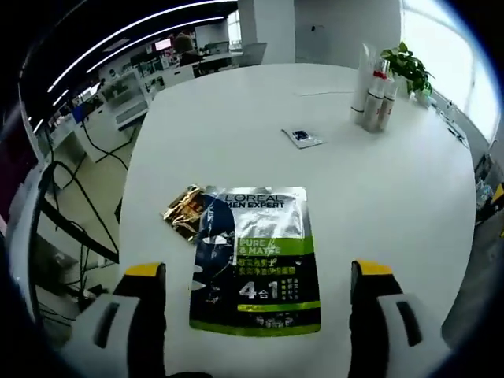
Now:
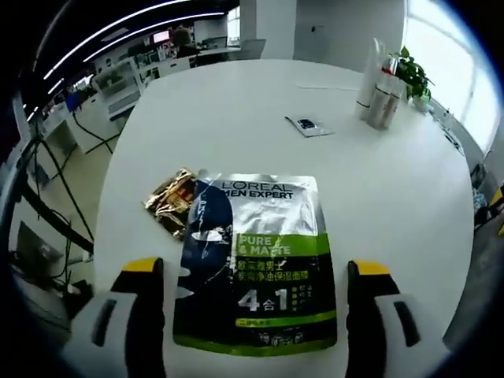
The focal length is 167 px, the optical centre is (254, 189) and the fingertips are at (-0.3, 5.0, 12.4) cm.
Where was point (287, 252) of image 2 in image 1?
[278, 252]
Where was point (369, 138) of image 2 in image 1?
[364, 143]
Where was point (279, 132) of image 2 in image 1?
[275, 145]
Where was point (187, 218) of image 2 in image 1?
[198, 226]
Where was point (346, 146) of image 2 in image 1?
[339, 154]
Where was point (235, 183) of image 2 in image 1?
[236, 196]
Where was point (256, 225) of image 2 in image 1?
[253, 231]
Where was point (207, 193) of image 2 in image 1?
[214, 205]
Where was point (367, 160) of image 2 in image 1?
[360, 165]
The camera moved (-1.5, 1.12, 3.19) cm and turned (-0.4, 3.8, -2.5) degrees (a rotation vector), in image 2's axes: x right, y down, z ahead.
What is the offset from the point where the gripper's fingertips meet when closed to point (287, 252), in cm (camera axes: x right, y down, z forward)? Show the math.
In image 1: (278, 252)
Lens distortion: small
Corrected for the turn = (278, 252) rotated by (0.4, -3.8, 2.5) degrees = (264, 251)
Disparity in x = 264 − 287 = -23 px
Pixels from centre = 264 − 254 = 10 px
Depth = (focal length × move right − pixels from centre × move ahead) / disparity = (167 × (-1.5) − 10 × 3.19) / (-23) = (-250.5 − 31.9) / (-23) = -282.4 / (-23) = 12.3 cm
Right of the camera ≈ 2.6 cm
Down from the camera ≈ 5.0 cm
From the fingertips = (right, down, depth) − fingertips = (2.6, 5.0, 12.3) − (-0.3, 5.0, 12.4) = (2.9, 0.0, -0.1) cm
If I closed now, would that point be between the fingertips? maybe
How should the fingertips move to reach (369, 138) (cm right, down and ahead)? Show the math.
In image 1: (364, 143)
Lens distortion: too large to triangulate
Depth by eye ≈ 23.1 cm
Right of the camera ≈ 20.1 cm
Down from the camera ≈ -8.8 cm
From the fingertips = (right, down, depth) − fingertips = (20.1, -8.8, 23.1) − (-0.3, 5.0, 12.4) = (20.4, -13.8, 10.7) cm
If I closed now, would that point be between the fingertips? no
